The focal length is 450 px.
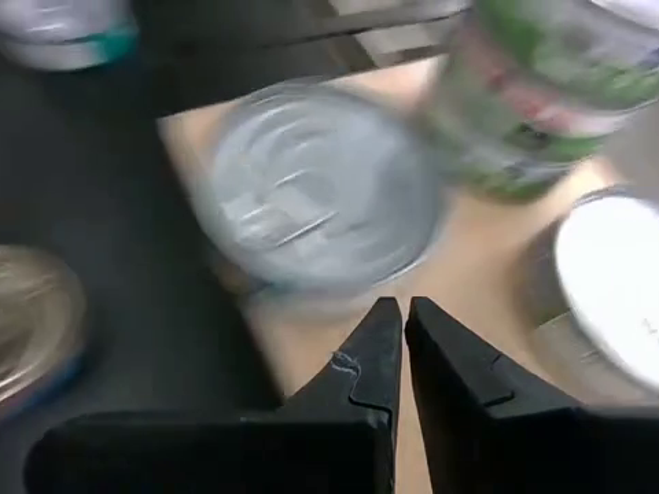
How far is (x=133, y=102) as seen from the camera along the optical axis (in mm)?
373

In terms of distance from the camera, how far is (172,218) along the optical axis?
332mm

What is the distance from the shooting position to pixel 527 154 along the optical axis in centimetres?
17.1

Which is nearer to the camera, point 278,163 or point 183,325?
point 278,163

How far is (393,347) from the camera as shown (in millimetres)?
77

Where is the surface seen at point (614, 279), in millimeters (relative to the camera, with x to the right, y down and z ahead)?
(103, 12, 152)

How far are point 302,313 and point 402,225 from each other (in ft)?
0.16

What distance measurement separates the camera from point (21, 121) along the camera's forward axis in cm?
34.6

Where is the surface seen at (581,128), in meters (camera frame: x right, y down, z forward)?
(0.092, -0.043, 0.154)

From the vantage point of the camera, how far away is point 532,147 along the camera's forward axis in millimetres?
167

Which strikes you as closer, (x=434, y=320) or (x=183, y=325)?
(x=434, y=320)

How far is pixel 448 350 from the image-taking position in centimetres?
7.5

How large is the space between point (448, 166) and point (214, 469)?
182mm

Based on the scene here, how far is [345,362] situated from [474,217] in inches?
5.60

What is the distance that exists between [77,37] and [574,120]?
0.37 meters

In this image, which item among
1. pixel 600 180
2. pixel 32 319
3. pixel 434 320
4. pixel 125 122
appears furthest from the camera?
pixel 125 122

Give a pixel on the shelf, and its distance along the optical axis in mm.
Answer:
(483, 275), 182 mm

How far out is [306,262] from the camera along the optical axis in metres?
0.15
